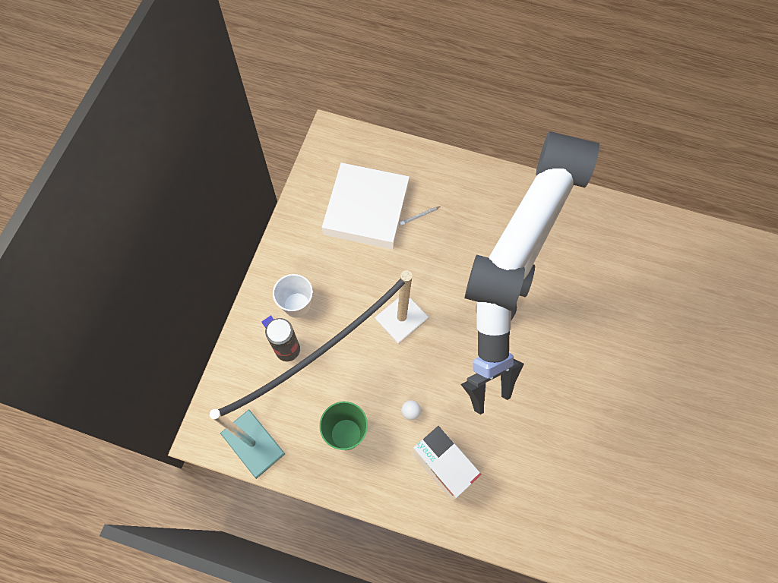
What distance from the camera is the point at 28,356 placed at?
1.059m

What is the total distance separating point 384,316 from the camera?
135.0 centimetres

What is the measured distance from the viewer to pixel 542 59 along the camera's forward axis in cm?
259.0

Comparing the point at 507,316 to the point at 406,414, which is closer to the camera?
the point at 507,316

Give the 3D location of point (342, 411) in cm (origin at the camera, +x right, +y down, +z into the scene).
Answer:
(-9.1, 23.3, 122.9)

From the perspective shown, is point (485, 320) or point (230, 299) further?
point (230, 299)

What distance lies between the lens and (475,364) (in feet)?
3.025

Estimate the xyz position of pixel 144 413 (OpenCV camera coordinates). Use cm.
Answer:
(-61.1, 30.5, 158.2)

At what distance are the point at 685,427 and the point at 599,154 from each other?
1.407 m

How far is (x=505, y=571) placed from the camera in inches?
74.09

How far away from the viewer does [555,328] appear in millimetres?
1363

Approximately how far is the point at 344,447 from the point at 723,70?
7.592 ft

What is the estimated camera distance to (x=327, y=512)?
1.933 m

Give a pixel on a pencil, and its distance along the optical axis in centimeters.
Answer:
(419, 215), 144.8 centimeters

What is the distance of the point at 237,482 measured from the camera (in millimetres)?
1961

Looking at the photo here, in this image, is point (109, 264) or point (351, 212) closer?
point (109, 264)

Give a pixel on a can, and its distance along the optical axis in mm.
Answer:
(283, 339), 1204 mm

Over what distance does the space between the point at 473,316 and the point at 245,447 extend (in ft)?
1.789

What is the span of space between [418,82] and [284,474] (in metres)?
1.793
